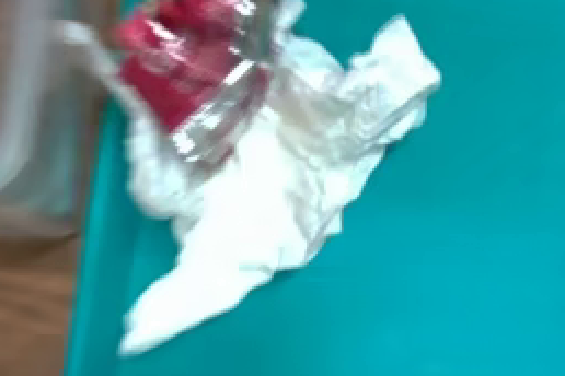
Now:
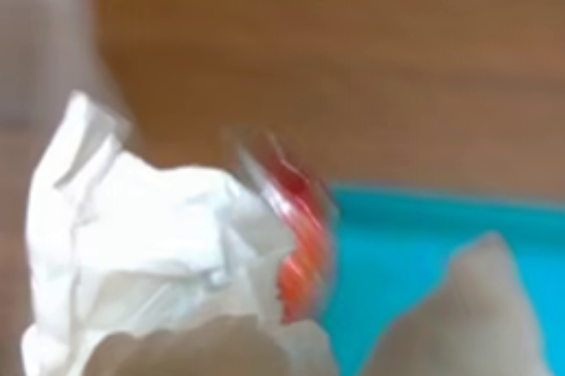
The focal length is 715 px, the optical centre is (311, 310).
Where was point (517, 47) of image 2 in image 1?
out of view
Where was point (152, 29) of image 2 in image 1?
out of view
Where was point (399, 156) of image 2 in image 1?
out of view
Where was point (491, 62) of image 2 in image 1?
out of view
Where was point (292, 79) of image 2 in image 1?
out of view
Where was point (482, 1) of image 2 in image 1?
out of view
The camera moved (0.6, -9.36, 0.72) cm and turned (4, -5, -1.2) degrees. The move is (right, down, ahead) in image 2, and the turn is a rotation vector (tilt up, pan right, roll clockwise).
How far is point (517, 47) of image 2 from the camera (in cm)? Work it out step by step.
In image 1: out of view, so can't triangulate
Depth ≈ 29.4 cm
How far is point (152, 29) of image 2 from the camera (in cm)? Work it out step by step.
In image 1: out of view, so can't triangulate
Depth ≈ 30.7 cm
